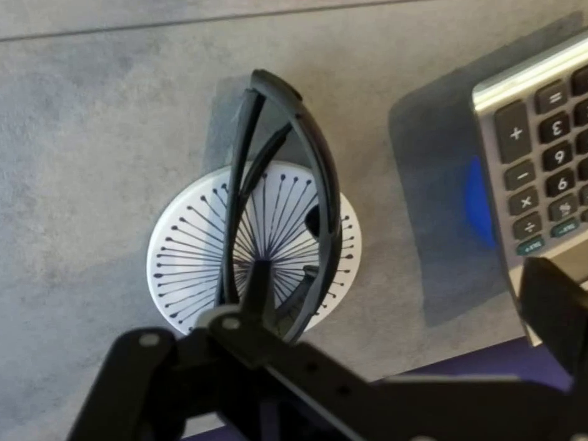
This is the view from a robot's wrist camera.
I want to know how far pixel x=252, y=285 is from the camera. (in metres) It's roughly 0.137 metres from the lens.
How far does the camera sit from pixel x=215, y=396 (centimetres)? 11.7 centimetres, roughly.
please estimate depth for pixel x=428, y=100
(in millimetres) I'd say 213 millimetres.
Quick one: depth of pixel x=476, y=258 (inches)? 10.6 inches, roughly.
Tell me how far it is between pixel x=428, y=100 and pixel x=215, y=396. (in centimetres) ~16.2 centimetres
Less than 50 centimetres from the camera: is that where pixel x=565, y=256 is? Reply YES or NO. YES
